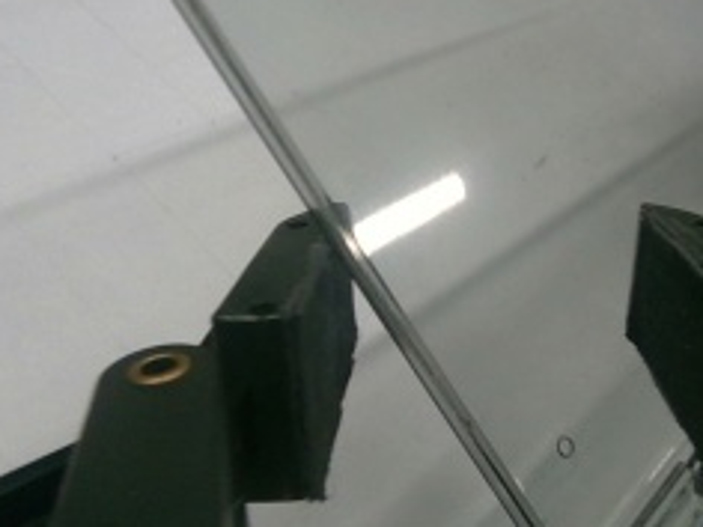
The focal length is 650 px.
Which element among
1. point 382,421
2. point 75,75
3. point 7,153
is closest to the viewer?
point 382,421

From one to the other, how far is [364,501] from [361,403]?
0.024m

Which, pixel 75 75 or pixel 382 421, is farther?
pixel 75 75

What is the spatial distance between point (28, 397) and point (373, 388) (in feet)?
0.238

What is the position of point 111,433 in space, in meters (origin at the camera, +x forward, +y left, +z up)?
(0.066, 0.023, -0.017)

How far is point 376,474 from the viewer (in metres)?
0.140

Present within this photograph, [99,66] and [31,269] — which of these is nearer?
[31,269]

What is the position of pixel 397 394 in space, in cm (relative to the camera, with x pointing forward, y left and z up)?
(15.5, -1.1, -3.2)

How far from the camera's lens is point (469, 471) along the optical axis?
0.469 feet

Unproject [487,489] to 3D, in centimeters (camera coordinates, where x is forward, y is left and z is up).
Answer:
(14.0, -3.0, -5.1)

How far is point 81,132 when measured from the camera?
0.665ft

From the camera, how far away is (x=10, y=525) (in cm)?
6.6

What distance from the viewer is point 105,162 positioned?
0.195 meters

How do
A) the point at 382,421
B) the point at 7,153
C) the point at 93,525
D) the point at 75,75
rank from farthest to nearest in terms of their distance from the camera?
1. the point at 75,75
2. the point at 7,153
3. the point at 382,421
4. the point at 93,525

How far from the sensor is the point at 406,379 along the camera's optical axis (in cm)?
15.8

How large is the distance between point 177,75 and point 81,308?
0.321ft

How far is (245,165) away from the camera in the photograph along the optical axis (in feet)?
0.666

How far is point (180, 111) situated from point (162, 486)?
175 millimetres

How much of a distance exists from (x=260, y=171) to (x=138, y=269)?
5.0cm

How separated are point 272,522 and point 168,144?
4.70 inches

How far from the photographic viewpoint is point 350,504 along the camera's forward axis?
13.5cm

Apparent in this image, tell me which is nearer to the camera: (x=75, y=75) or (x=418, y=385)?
(x=418, y=385)

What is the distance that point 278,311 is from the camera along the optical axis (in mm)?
74
